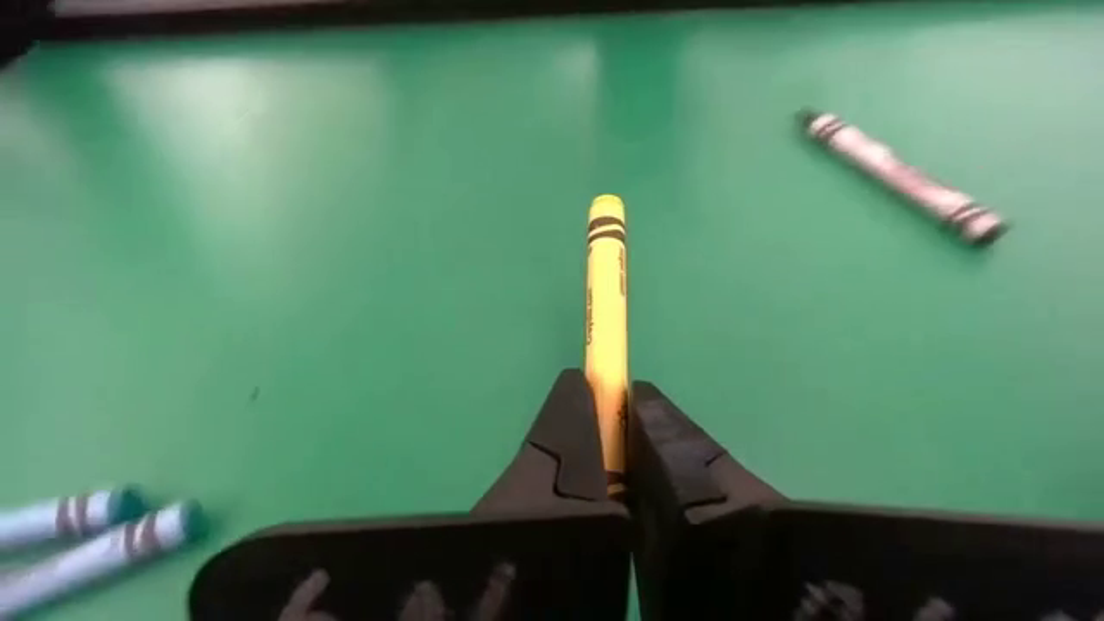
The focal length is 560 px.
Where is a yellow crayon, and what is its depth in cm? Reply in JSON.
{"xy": [602, 302], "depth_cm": 11.6}
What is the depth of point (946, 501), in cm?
13.0
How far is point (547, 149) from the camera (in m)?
0.230
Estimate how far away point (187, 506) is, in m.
0.133
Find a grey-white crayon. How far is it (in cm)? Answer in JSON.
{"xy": [897, 176], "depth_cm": 19.9}
